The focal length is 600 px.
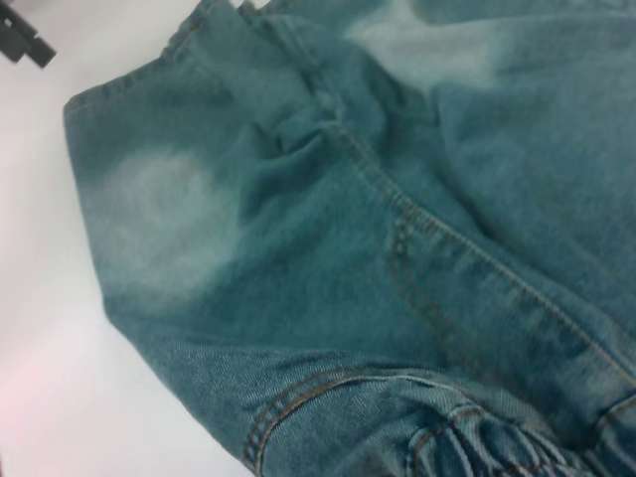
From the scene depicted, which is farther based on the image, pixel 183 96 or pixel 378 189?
pixel 183 96

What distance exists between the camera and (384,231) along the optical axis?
0.304 meters

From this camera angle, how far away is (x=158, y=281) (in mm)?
355

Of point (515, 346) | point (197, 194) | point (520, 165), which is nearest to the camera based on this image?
point (515, 346)

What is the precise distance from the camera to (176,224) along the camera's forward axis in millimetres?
380

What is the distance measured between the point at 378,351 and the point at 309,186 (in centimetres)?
10.7

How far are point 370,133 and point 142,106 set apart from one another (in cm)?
21.5

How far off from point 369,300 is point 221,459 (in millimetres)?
101

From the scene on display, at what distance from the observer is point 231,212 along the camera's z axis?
36.1cm

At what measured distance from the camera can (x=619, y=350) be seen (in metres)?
0.238

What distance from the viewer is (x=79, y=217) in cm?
43.1

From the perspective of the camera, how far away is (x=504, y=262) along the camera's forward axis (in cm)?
26.9

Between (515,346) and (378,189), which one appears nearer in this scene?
(515,346)

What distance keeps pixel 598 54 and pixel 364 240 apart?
0.563ft

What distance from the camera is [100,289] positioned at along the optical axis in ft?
1.221

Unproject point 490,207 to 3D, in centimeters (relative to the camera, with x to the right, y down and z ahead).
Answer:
(8.0, -1.6, 29.2)

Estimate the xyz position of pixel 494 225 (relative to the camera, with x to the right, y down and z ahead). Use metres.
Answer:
(0.080, -0.007, 0.285)

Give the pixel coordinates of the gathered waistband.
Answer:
(477, 437)
